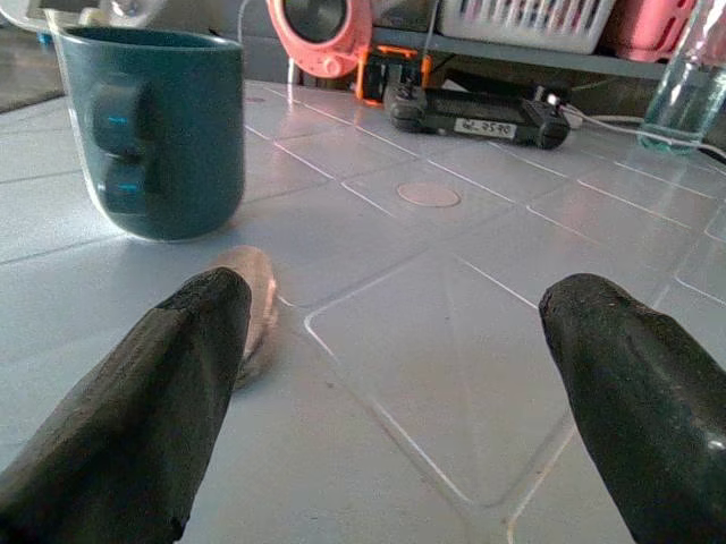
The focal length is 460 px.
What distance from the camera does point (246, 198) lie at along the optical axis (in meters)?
0.28

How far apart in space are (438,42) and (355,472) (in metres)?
0.59

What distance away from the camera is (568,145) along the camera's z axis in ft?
1.57

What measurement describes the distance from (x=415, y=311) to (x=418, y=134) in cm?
30.0

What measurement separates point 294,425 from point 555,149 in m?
0.42

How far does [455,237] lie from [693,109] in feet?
1.41

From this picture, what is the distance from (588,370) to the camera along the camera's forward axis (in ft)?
0.26

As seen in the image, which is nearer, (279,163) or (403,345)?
(403,345)

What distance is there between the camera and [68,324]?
0.17 metres

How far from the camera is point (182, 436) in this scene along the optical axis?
68 mm

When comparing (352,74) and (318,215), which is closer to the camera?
(318,215)

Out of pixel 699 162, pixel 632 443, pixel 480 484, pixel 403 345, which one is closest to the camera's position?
pixel 632 443

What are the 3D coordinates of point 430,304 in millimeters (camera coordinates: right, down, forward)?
(31, 17, 201)

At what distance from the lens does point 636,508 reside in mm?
69

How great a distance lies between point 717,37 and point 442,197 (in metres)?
0.40

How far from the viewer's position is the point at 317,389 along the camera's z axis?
15.1 cm

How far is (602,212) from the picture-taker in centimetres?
32.4

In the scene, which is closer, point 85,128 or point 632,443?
point 632,443

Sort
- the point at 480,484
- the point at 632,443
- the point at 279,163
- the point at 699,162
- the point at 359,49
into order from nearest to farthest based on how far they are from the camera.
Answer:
the point at 632,443, the point at 480,484, the point at 279,163, the point at 699,162, the point at 359,49

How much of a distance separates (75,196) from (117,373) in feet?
0.78

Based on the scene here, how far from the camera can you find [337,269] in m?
0.22

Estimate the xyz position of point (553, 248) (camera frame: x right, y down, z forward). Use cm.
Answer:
(11.1, -0.9, 26.3)

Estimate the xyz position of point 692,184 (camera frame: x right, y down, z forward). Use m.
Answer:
(0.301, -0.073, 0.412)
